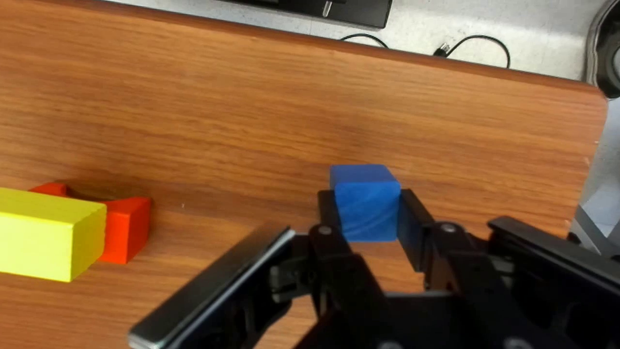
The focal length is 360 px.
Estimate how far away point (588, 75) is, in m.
0.93
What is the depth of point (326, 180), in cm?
22.0
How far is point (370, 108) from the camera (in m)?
0.21
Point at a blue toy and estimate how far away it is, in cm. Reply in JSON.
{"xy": [366, 208], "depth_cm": 17.1}
